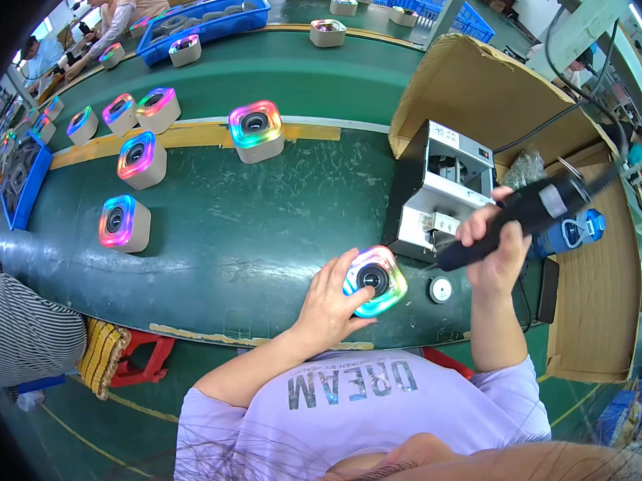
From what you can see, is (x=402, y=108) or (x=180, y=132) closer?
(x=402, y=108)

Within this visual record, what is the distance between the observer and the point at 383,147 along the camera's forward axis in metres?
0.463

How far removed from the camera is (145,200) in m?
0.405

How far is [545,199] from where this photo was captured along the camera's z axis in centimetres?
13.4

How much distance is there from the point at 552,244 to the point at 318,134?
1.784 ft

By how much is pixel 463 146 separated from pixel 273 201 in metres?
0.325

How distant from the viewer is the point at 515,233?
0.533 ft

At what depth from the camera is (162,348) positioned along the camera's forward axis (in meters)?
0.829

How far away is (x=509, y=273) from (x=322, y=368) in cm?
25.1

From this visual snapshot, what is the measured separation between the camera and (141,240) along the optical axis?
1.255 feet

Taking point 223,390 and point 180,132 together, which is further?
point 180,132

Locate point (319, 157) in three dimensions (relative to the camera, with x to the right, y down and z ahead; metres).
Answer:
(-0.004, -0.156, 0.450)

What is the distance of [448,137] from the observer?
0.310 m

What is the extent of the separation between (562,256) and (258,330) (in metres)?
0.771

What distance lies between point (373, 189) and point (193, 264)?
348mm

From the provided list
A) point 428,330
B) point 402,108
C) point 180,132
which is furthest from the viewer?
point 180,132

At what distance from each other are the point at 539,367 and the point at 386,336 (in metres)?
0.471

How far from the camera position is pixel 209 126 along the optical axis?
17.76 inches

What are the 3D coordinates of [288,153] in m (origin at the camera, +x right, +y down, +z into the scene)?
(-0.063, -0.163, 0.448)

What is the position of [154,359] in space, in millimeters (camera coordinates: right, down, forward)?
(-730, 498, 801)

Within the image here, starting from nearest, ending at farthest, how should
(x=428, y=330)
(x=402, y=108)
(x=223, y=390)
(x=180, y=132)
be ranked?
(x=223, y=390) → (x=402, y=108) → (x=428, y=330) → (x=180, y=132)

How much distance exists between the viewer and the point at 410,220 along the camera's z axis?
0.347 m

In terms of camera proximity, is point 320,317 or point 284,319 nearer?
point 320,317
